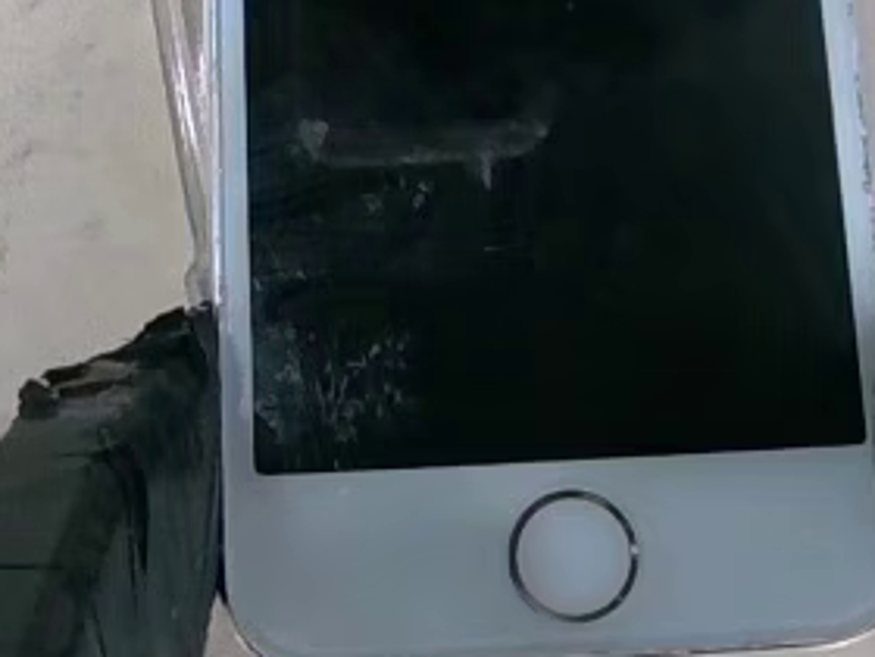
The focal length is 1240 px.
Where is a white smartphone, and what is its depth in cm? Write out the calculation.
Location: (548, 245)
Opposite edges: (218, 97), (855, 77)
Size in the image = sqrt((855 - 218)^2 + (97 - 77)^2) = 637 px
Actual size ≈ 5.4 cm
Depth = focal length * actual size / size in the image = 1240 * 5.4 / 637 = 10.5 cm
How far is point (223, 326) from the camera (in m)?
0.101
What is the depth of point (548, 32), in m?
0.103
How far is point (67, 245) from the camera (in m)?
0.114
